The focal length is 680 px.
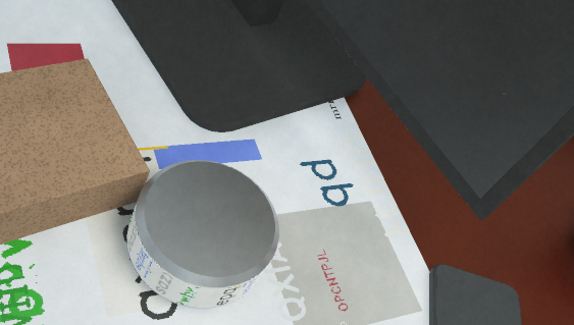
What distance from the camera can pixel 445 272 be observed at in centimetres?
46.5

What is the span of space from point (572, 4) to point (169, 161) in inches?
10.32

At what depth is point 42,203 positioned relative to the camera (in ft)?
1.201

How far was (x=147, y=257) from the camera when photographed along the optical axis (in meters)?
0.374

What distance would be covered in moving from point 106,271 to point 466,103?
0.737 ft

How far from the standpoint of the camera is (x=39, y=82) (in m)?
0.408

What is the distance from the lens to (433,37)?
1.268 ft

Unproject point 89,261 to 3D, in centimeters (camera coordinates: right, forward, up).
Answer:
(-11.1, 39.1, -5.6)

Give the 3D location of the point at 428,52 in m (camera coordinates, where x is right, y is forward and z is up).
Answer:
(0.083, 0.393, 0.064)

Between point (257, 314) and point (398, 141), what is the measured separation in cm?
19.9

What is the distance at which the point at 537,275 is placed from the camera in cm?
50.5

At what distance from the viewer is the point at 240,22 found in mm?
540

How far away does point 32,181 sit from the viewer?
0.368m

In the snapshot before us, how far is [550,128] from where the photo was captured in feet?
1.130

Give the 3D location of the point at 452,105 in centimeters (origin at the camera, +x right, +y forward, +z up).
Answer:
(9.6, 39.0, 3.3)
